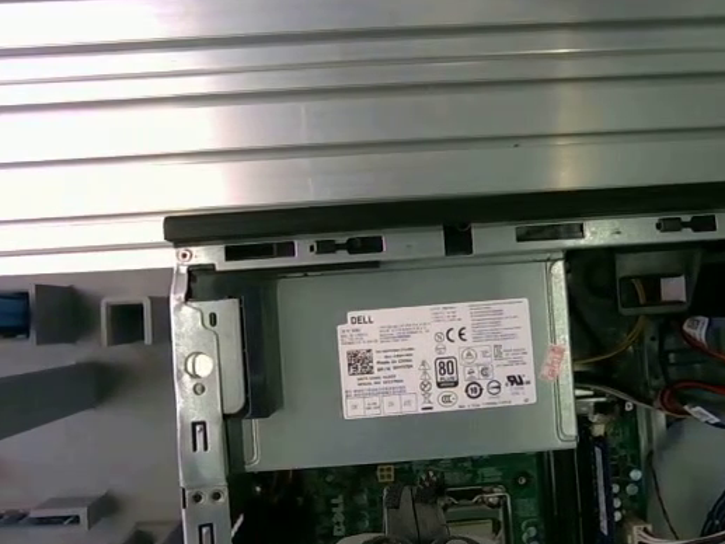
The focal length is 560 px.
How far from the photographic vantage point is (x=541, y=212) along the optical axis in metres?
0.211

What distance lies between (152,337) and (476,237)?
21.5cm

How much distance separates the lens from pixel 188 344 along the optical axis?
0.679 ft

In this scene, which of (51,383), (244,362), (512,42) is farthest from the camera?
(512,42)

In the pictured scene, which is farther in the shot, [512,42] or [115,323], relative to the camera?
[512,42]

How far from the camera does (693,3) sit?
1.281 feet

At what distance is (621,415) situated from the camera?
0.351m

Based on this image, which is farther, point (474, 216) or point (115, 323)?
point (115, 323)

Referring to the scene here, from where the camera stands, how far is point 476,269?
22.0 centimetres

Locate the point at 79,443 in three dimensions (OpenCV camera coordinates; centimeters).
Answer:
(-18.9, 11.5, 36.8)

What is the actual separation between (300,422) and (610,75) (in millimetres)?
329

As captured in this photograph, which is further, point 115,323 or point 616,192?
point 115,323

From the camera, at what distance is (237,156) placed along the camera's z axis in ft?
1.266

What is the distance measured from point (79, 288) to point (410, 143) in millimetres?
245

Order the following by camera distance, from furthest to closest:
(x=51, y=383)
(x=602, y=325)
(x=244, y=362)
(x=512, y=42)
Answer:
1. (x=512, y=42)
2. (x=602, y=325)
3. (x=51, y=383)
4. (x=244, y=362)

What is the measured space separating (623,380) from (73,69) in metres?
0.429

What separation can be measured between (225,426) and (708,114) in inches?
15.20

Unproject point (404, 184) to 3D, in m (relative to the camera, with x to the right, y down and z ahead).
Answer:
(0.029, -0.060, 0.384)

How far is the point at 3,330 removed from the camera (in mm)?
319

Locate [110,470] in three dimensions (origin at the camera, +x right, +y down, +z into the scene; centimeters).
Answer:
(-16.8, 13.2, 36.7)

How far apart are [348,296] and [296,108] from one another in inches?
8.32

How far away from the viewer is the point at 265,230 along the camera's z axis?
0.688 feet

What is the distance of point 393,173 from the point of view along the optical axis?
1.263 ft
